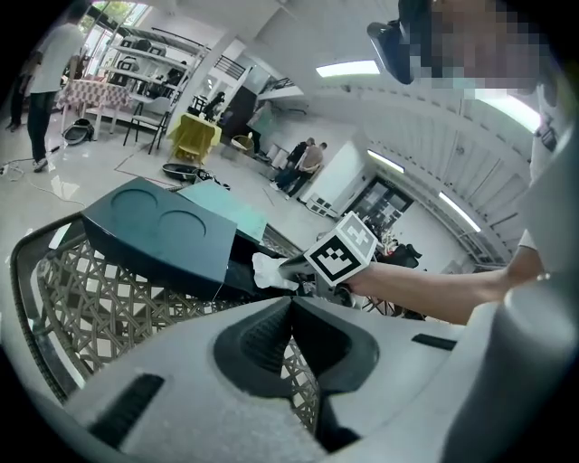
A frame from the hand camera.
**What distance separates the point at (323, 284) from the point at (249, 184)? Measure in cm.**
285.9 centimeters

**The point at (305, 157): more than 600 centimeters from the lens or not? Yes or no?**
no

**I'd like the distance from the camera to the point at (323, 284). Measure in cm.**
20.4 centimeters

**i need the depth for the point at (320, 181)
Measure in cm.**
381.6 centimeters

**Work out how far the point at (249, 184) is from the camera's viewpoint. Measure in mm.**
2701 millimeters

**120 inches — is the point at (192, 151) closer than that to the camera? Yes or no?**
yes

